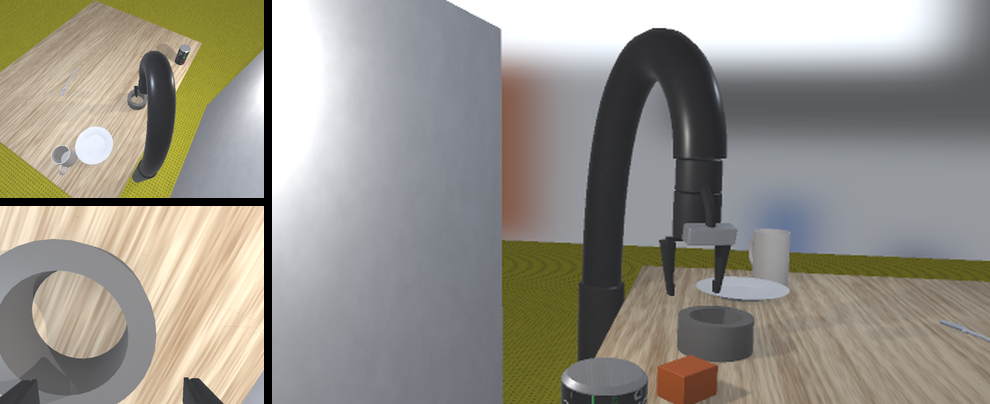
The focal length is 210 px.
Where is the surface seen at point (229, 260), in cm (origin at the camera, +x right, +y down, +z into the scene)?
(7.4, -3.4, 16.0)

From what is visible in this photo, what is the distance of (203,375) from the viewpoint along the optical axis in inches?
7.14

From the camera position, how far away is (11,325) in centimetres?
13.6

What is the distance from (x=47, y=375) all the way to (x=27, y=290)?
0.196 feet

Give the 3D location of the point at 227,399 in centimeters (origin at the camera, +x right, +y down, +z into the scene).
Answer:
(8.5, 8.5, 18.7)

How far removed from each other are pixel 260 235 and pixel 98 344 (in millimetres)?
150

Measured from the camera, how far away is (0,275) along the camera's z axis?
111 millimetres

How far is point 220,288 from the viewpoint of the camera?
0.540ft

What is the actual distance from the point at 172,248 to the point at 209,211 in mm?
37

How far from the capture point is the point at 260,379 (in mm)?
605

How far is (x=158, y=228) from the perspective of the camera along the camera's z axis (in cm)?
15.3

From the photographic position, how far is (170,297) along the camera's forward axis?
16.5 cm

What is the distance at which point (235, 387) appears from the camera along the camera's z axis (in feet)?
0.606

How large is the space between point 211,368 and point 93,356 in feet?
0.333

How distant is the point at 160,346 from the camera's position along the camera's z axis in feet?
0.572

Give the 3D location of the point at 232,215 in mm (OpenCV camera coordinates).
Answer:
(73, -65, 153)

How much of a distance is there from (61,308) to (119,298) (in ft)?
0.228
